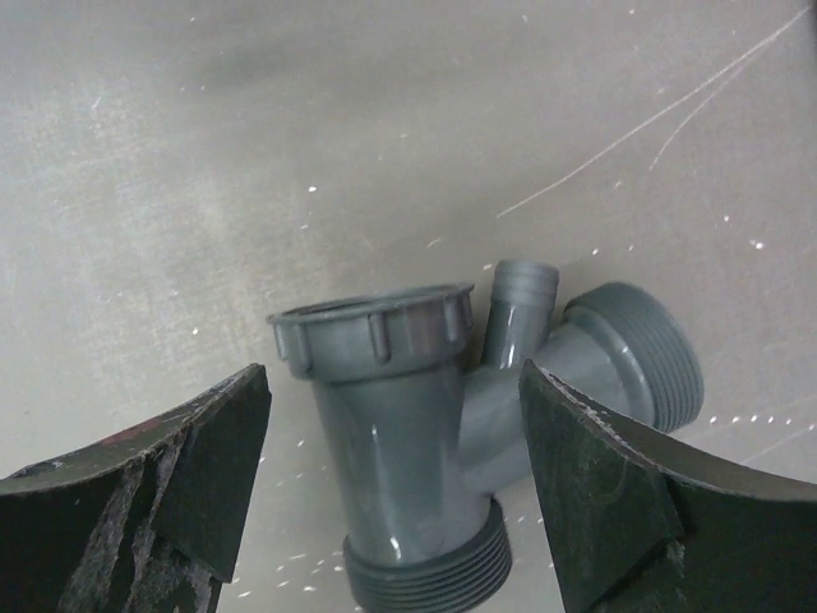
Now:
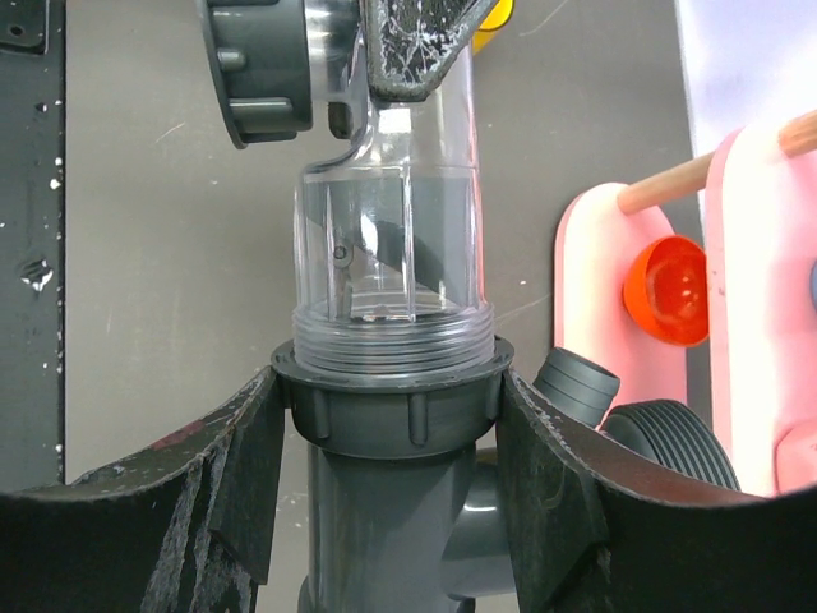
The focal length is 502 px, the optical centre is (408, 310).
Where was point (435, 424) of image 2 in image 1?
moved
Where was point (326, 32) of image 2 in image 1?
moved
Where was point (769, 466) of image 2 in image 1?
out of view
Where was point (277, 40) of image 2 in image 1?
moved
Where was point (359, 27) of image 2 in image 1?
moved
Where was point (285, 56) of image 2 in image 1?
moved
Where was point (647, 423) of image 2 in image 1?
moved
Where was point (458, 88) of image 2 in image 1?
moved
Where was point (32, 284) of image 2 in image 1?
out of view
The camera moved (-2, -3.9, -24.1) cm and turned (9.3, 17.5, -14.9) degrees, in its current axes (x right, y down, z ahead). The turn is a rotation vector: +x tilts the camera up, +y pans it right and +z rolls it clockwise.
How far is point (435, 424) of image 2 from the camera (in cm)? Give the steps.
In image 1: it moved, so can't triangulate
Depth by eye ≈ 12.1 cm
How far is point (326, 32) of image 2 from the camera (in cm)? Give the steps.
In image 1: it moved, so can't triangulate
Depth by eye ≈ 11.2 cm
